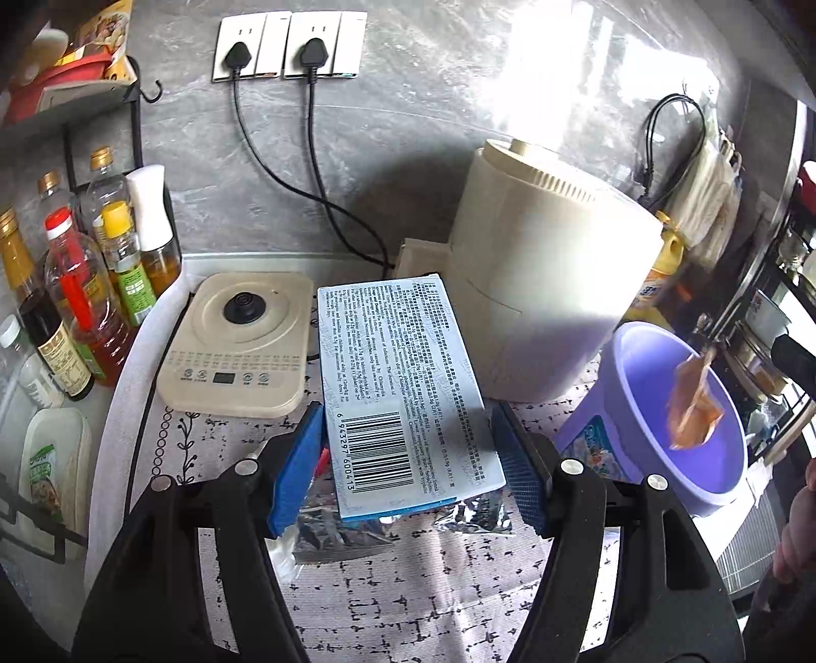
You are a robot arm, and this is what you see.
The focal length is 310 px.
(1) How far back from the lens is the bin near 638,357 (centimetres)?
Solution: 25.6 cm
(2) Let me know whether the pale blue carton near 398,378 exceeds 4 cm in width.
Solution: yes
(3) Determine whether the flat cooker near 240,347 or the white appliance near 541,306 is closer to the camera.
Solution: the white appliance
(4) For this image, determine the depth of the pale blue carton near 398,378. [centimetres]
Solution: 12.3 cm
